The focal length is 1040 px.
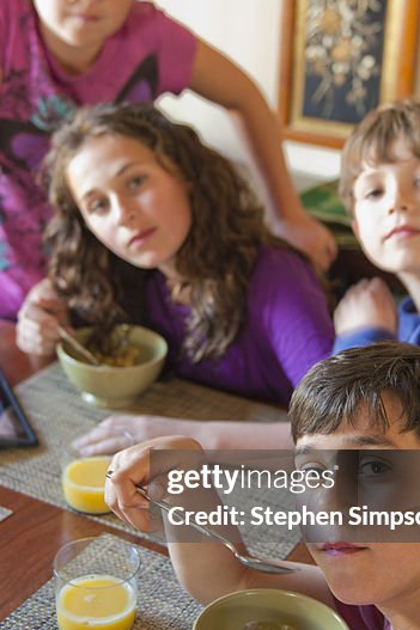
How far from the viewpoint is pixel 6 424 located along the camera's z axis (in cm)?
151

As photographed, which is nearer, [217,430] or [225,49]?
[217,430]

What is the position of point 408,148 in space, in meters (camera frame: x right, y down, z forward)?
(0.29, -0.25, 1.53)

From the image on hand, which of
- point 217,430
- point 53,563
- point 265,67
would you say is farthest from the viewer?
point 265,67

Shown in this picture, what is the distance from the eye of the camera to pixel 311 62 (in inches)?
105

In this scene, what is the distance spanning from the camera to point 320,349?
1.64 meters

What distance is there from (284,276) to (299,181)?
0.97m

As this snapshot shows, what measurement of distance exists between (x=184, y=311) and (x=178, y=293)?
41mm

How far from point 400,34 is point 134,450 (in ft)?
5.65

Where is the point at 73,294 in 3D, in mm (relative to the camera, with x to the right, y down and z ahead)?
(-235, -35, 1800)

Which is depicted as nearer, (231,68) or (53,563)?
(53,563)

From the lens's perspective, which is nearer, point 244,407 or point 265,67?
point 244,407

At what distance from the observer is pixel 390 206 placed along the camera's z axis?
1.50 metres

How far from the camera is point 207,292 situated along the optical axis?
5.66 feet

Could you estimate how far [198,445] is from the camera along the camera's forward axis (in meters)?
1.20

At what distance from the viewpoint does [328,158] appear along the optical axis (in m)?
2.77

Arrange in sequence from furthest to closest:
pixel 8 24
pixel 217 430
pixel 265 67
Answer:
pixel 265 67, pixel 8 24, pixel 217 430

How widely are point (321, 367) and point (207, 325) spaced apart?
2.39 ft

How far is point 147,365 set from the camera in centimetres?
161

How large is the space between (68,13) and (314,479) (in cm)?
110

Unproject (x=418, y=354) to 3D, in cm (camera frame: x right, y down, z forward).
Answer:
(20, 4, 100)

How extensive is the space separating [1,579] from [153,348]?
0.59 metres

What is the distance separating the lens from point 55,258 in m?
1.81
